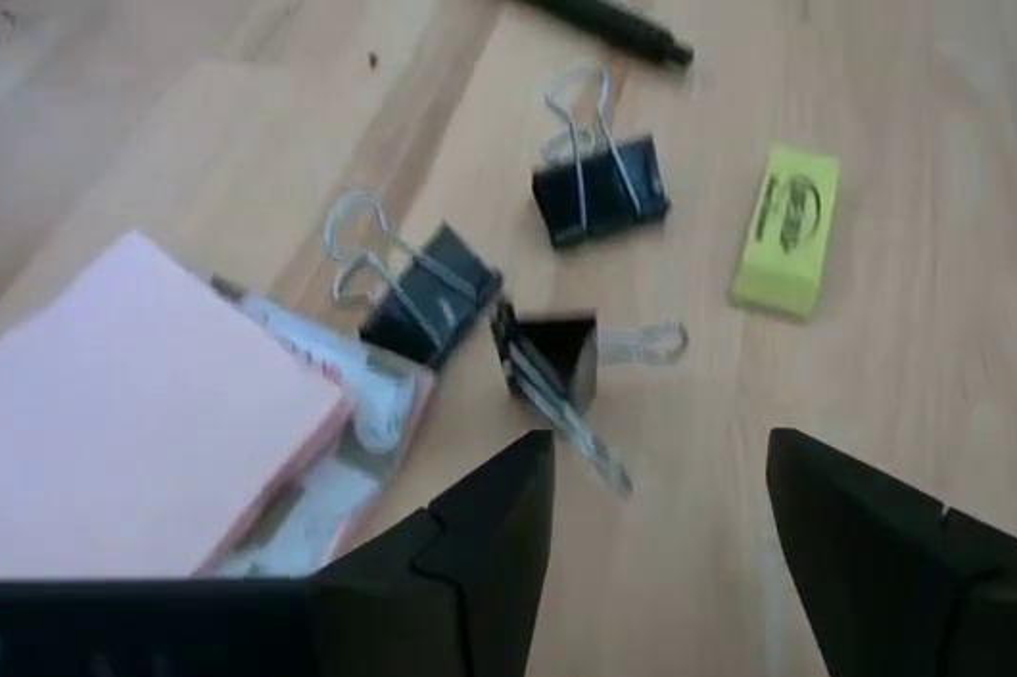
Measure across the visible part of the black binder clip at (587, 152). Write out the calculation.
Real size ≈ 2.7 cm
Opposite edges: (547, 164), (649, 136)
Size in the image = √((649 - 547)² + (164 - 136)²) = 106 px
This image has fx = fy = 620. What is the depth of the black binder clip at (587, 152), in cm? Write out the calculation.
Depth = focal length · real size / size in the image = 620 · 2.7 / 106 = 15.8 cm
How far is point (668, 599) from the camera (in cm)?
12.6
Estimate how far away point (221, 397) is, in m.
0.133
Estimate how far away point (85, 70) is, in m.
0.198
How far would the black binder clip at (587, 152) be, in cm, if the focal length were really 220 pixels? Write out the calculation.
Depth = focal length · real size / size in the image = 220 · 2.7 / 106 = 5.6 cm
